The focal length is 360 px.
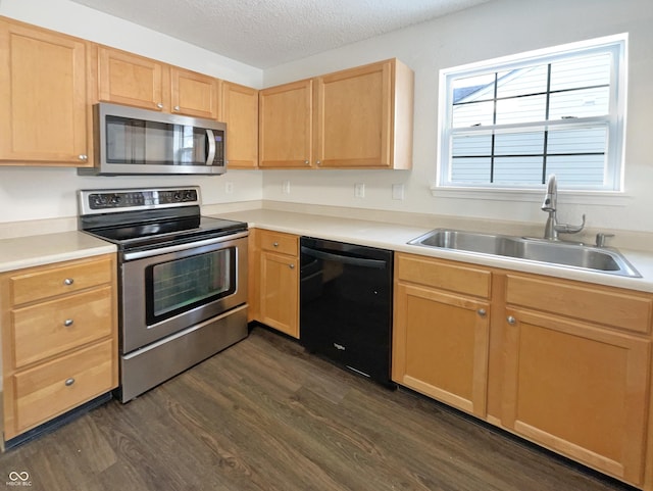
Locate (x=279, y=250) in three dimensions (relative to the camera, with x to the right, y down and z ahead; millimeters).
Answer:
(-342, 37, 2600)

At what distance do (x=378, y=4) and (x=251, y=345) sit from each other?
2.43 meters

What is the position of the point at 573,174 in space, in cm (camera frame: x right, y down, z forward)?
(144, -41, 210)

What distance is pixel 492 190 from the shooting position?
226cm

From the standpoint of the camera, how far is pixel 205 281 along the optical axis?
241 centimetres

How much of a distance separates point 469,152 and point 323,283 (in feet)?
4.38

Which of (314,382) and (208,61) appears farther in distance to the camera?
(208,61)

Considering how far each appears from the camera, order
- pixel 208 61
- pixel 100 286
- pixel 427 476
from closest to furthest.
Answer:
pixel 427 476, pixel 100 286, pixel 208 61

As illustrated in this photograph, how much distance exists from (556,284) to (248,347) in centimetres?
199

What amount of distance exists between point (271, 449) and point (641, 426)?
1.52 m

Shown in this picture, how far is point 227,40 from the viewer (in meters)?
2.78

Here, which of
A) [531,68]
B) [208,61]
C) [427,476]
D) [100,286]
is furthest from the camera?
[208,61]

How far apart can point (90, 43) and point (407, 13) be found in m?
1.91

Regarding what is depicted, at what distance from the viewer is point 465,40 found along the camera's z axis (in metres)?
2.30

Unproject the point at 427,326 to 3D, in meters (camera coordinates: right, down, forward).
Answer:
(0.54, 0.43, 1.92)

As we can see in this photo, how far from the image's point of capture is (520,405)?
167 centimetres

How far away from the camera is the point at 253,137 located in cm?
309

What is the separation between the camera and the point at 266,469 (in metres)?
1.58

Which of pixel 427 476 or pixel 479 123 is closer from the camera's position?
pixel 427 476

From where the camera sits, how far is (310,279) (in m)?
2.42

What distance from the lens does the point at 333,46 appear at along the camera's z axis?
9.52ft

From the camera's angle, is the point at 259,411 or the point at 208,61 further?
the point at 208,61

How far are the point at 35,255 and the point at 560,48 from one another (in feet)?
9.54
